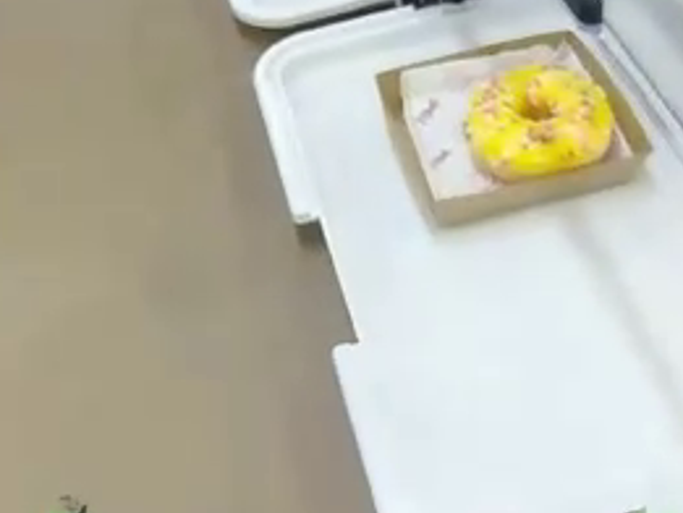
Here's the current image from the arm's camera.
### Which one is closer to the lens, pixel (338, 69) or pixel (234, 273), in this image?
Pixel (234, 273).

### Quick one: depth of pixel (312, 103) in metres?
About 0.660 metres.

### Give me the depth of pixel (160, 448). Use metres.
About 0.506 metres.

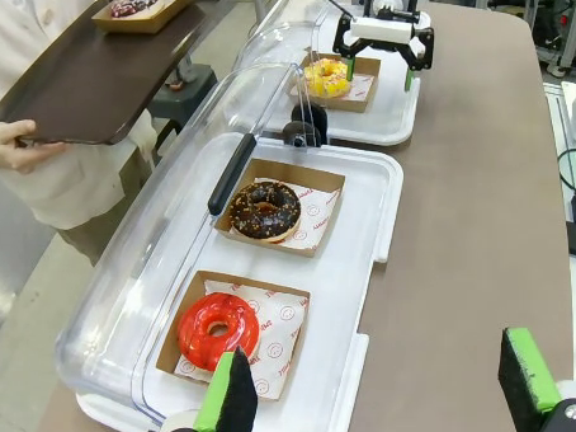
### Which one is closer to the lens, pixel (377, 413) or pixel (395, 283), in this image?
Pixel (377, 413).

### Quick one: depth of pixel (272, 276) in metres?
About 0.537 metres.

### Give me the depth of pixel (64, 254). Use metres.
About 1.656 metres.

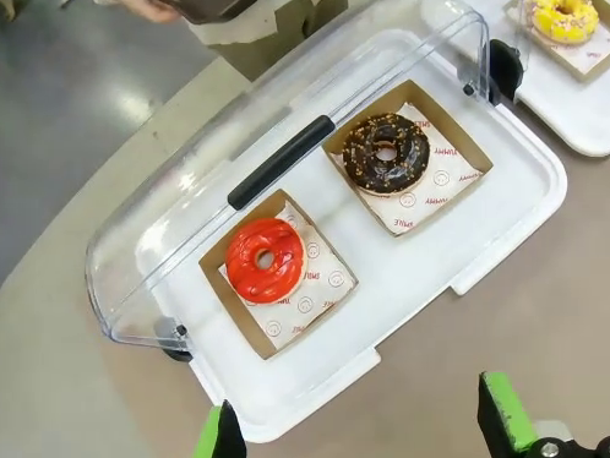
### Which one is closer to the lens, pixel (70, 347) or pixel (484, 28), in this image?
Pixel (484, 28).

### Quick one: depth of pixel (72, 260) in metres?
About 1.589 metres.

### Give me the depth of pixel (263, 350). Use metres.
About 0.446 metres.

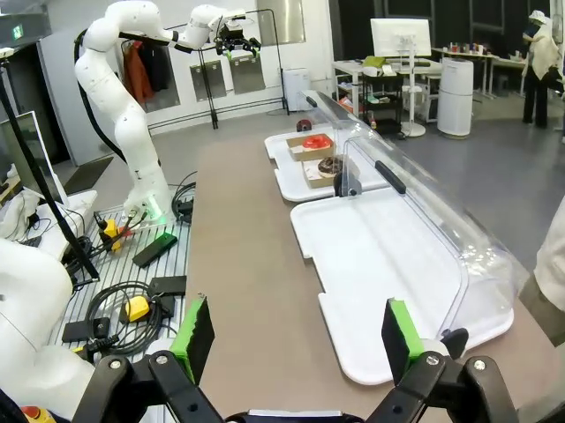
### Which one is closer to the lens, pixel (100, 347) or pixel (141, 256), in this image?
Pixel (100, 347).

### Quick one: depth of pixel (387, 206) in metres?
About 0.738 metres.

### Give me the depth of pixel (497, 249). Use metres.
About 0.358 metres.

